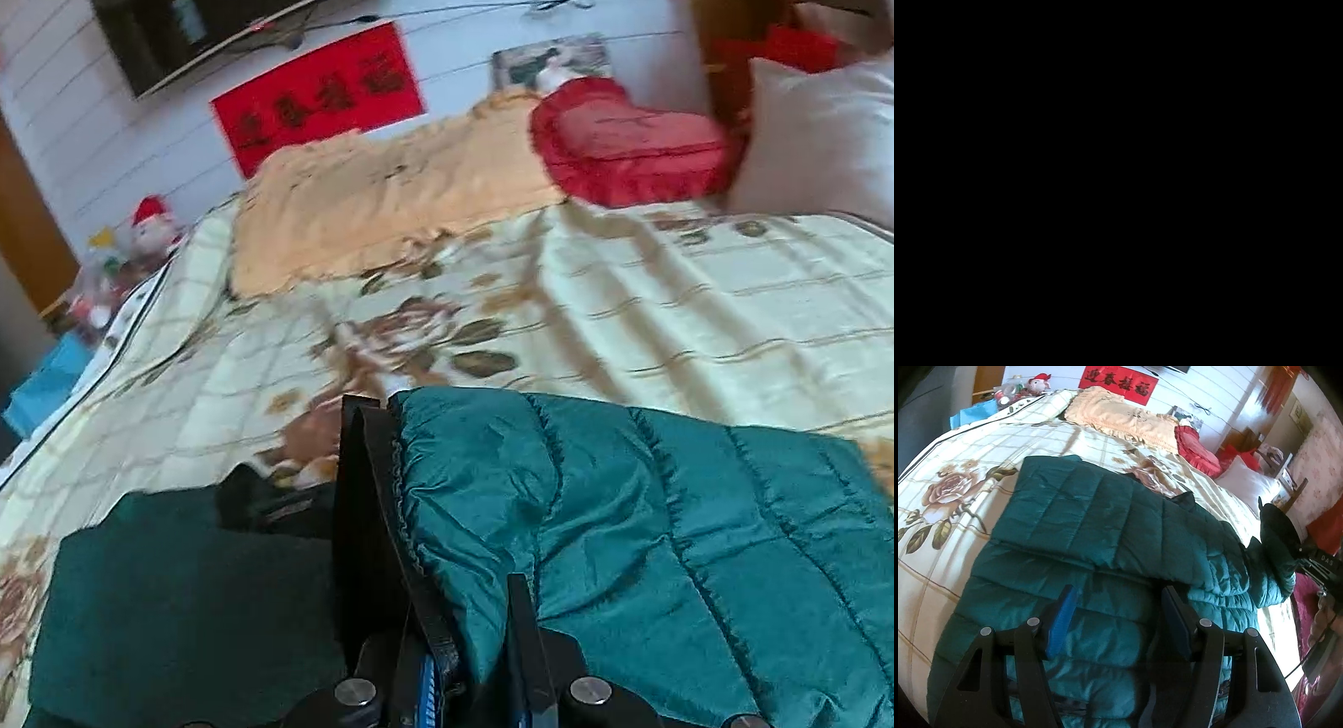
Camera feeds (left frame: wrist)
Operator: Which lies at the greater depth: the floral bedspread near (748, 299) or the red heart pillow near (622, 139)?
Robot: the red heart pillow
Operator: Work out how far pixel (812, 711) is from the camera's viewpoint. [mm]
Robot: 91 mm
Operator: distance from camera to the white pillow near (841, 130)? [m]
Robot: 0.519 m
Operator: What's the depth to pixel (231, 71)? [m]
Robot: 1.049 m
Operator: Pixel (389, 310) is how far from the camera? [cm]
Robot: 61.3 cm
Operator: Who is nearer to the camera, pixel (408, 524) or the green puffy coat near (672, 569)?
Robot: pixel (408, 524)
